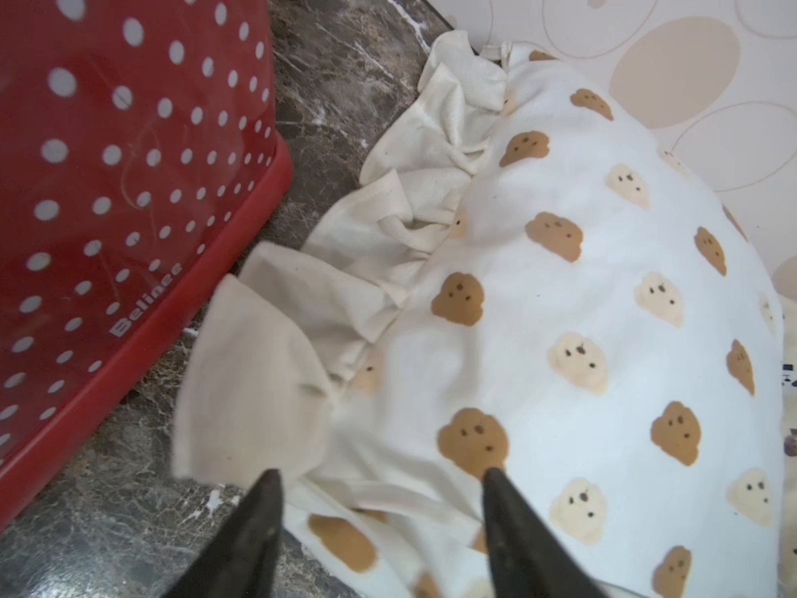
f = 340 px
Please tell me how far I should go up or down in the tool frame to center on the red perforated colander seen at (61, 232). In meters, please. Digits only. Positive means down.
-0.058

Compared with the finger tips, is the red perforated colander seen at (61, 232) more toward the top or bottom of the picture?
Top

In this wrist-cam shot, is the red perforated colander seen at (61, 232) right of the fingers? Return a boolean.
False

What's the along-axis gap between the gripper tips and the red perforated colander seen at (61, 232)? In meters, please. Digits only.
0.039

